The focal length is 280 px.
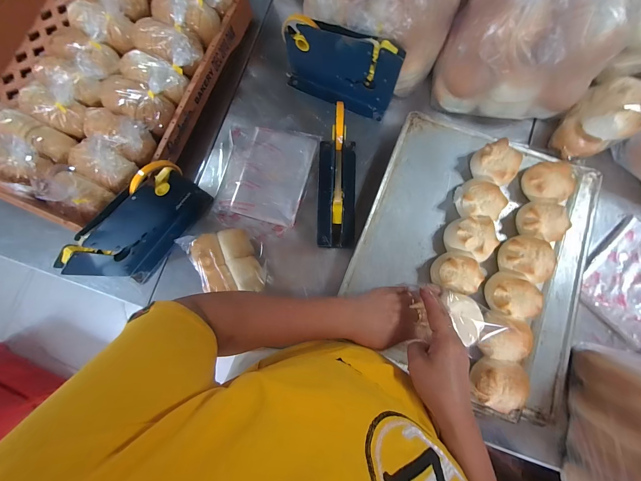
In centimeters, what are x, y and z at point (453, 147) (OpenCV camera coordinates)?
(25.3, -17.6, 52.4)

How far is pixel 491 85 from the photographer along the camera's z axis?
477mm

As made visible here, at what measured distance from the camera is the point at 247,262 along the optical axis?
0.49 metres

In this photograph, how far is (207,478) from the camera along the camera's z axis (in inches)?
5.81

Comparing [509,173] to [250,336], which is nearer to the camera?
[250,336]

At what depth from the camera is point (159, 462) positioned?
143mm

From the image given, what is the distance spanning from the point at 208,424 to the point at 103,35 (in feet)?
2.28

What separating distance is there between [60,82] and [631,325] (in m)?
1.05

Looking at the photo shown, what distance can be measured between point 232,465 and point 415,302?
0.32 m

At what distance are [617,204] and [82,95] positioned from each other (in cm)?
103.5

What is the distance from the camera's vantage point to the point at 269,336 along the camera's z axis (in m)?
0.35

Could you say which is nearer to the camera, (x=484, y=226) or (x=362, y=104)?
(x=484, y=226)

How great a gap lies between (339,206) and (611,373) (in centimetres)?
48.0

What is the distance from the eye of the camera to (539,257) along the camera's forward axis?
0.43m

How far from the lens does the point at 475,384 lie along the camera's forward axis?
0.43 meters

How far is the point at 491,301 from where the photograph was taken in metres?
0.46

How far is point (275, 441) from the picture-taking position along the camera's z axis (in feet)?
0.60

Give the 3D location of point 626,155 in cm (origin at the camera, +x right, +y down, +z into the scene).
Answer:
(57.0, -15.8, 51.4)

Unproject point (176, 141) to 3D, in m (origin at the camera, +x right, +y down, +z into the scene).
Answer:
(-0.276, -0.190, 0.529)

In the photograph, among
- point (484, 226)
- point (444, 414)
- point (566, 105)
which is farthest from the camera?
point (566, 105)

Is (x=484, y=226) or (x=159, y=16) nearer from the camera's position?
(x=484, y=226)

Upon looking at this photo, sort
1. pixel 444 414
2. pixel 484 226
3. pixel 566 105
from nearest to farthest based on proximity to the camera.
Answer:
pixel 444 414 < pixel 484 226 < pixel 566 105

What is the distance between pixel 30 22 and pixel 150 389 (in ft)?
3.03
